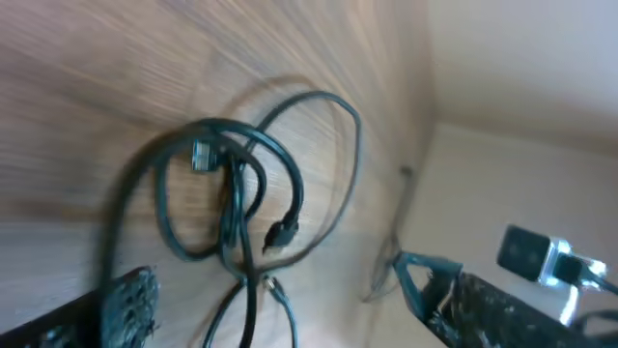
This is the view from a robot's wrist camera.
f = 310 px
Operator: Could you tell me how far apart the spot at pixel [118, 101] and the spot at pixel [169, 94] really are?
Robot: That's roughly 0.025 metres.
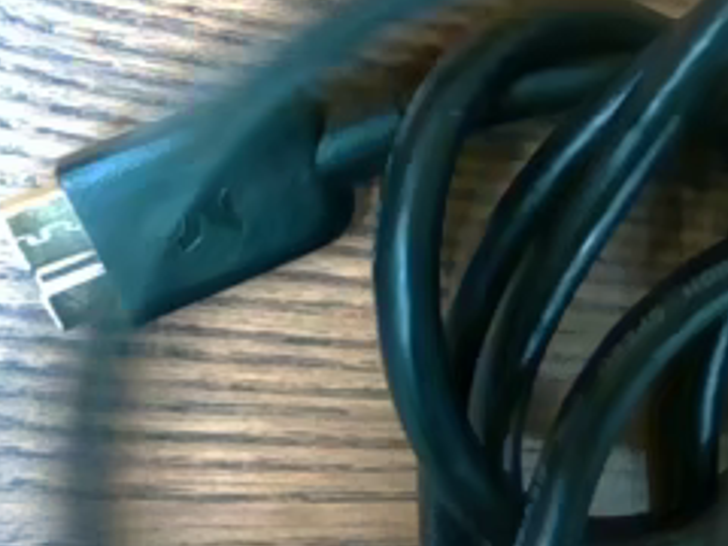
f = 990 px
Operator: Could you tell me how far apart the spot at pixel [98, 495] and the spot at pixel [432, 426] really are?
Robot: That's roughly 0.034 metres.
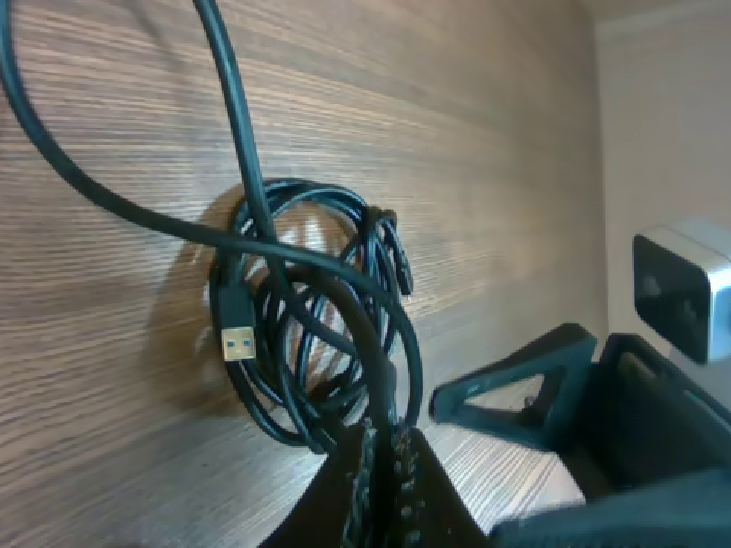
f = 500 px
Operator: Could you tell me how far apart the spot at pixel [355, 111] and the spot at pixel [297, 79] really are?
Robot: That's roughly 0.048 metres.
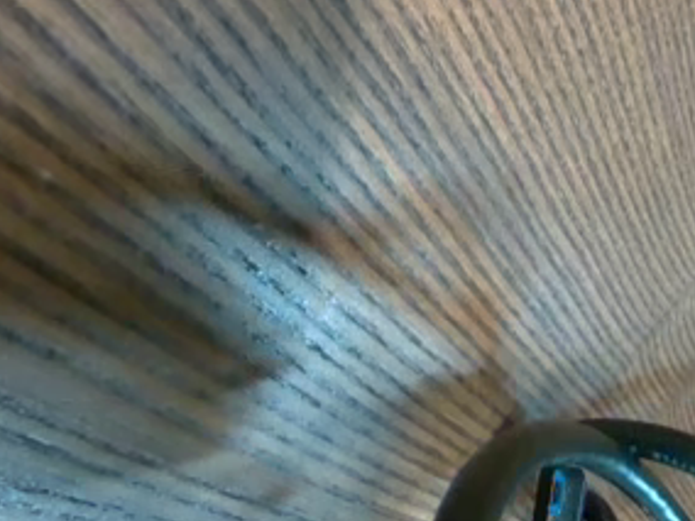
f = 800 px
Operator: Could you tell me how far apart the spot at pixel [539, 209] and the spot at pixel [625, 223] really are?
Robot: That's roughly 0.025 metres.
